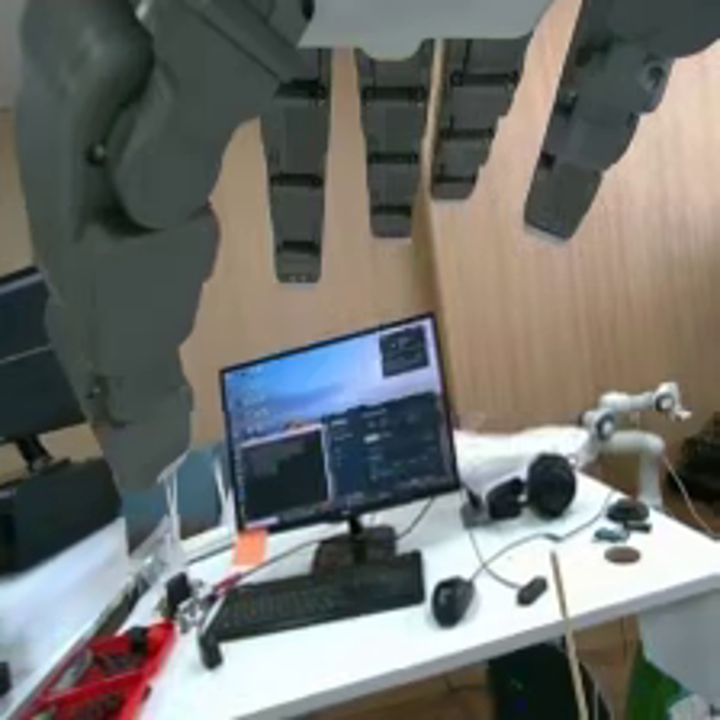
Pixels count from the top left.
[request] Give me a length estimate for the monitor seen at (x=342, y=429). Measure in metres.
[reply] Around 0.527 m.
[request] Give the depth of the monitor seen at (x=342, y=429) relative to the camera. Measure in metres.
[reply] Around 1.040 m.
